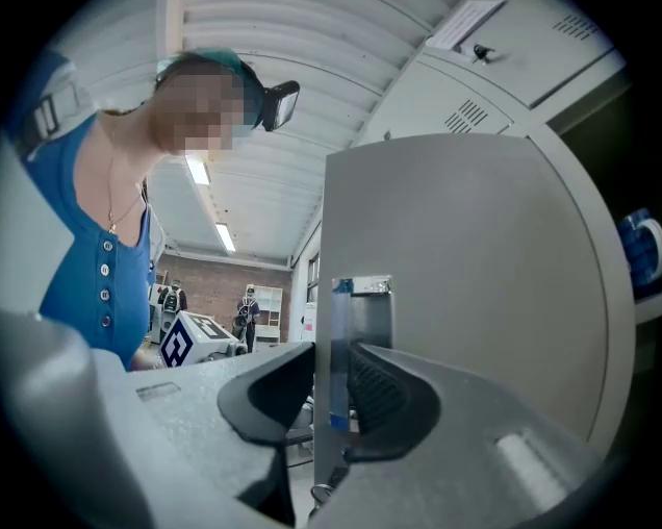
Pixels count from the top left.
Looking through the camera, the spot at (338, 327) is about eleven centimetres away.
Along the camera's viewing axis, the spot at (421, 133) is twenty-four centimetres out.
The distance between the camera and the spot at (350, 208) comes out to thirteen centimetres.
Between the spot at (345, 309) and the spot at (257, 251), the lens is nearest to the spot at (345, 309).
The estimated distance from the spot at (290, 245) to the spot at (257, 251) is one hundred eleven centimetres.
